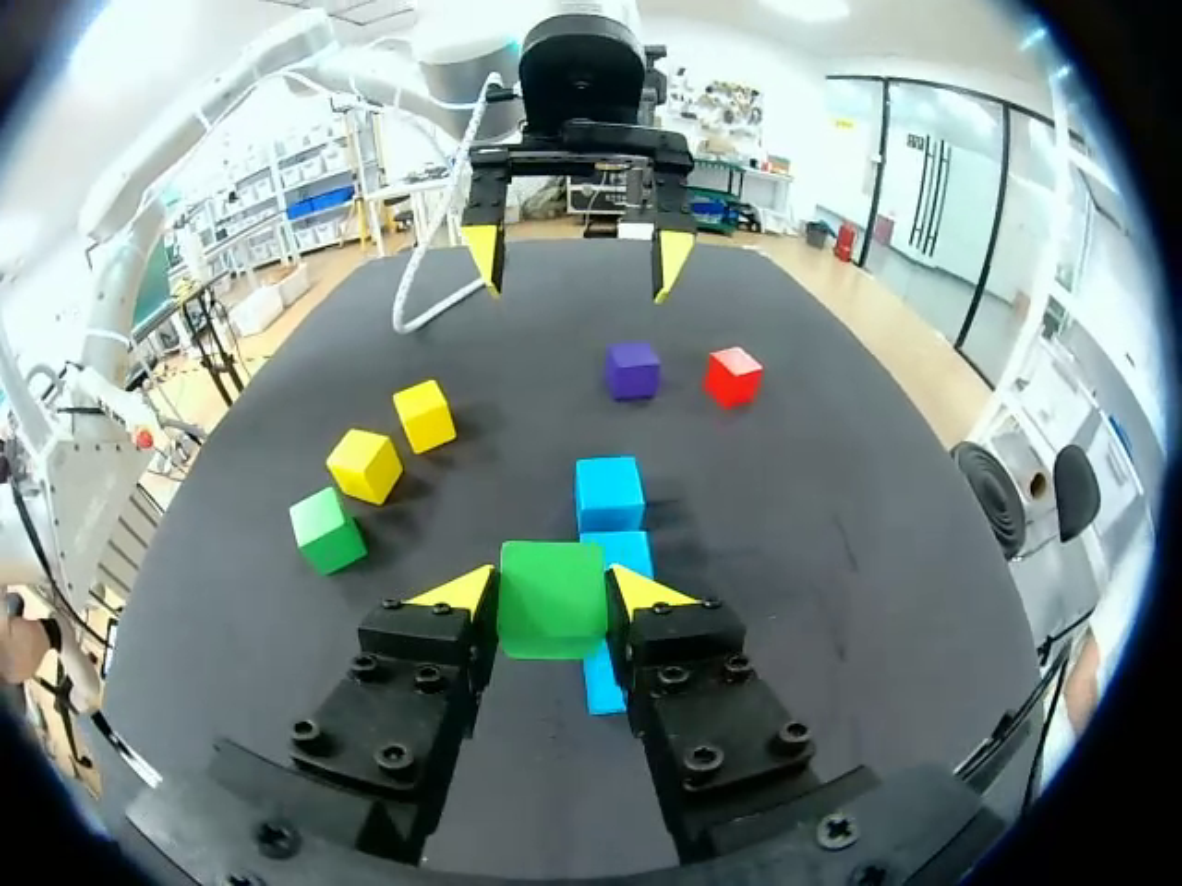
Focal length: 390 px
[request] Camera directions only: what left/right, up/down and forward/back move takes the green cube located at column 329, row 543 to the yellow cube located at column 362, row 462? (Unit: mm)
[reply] right 8, up 39, forward 29
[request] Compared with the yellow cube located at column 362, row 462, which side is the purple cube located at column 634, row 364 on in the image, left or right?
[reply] right
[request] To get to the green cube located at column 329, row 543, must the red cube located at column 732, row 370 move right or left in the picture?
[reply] left
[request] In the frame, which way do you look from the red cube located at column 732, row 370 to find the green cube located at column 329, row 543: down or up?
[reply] down
